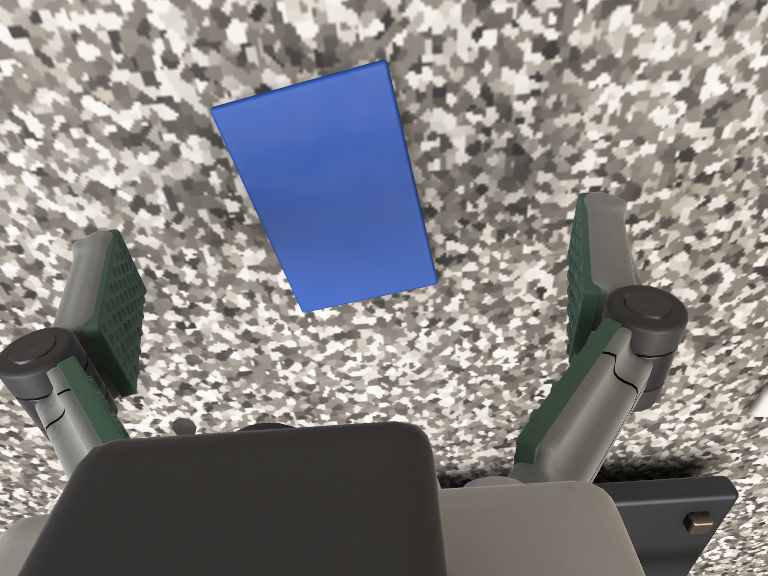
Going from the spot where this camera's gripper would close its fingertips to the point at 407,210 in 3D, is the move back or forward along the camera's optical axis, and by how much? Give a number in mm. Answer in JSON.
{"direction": "forward", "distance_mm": 26}

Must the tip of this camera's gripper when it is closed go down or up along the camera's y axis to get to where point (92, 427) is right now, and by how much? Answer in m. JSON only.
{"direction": "down", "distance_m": 0.040}

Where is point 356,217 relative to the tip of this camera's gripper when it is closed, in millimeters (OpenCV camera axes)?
(0, -12, 28)

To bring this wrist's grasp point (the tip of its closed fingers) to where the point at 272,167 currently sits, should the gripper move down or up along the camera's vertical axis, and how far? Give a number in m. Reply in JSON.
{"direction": "up", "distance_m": 0.028}

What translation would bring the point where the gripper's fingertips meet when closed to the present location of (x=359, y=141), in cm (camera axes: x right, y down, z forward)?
(0.2, -3.6, 1.0)

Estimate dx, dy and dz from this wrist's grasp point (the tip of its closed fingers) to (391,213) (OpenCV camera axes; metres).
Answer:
(0.014, -0.014, 0.027)

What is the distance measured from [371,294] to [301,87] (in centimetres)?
8.6

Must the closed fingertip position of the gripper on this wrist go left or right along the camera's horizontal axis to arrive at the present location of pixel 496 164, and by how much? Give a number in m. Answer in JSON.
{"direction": "right", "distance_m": 0.051}

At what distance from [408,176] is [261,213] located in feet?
0.184

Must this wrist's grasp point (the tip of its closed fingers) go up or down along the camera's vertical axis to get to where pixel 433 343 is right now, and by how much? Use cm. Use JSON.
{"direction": "down", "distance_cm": 4.0}

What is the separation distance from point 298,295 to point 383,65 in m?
0.097

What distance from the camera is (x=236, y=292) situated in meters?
0.208

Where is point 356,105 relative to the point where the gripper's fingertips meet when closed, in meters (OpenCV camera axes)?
(0.002, -0.045, 0.003)

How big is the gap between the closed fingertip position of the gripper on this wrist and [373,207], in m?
0.030

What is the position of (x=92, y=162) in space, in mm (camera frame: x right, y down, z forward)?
(-102, -44, 173)

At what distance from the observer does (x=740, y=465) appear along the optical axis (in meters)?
0.295

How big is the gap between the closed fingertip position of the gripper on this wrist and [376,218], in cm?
3.1

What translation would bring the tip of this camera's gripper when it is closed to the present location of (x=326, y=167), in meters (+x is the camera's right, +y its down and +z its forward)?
(-0.009, -0.028, 0.015)

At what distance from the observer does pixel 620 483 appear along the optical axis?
276 millimetres

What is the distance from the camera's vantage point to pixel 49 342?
0.108 m
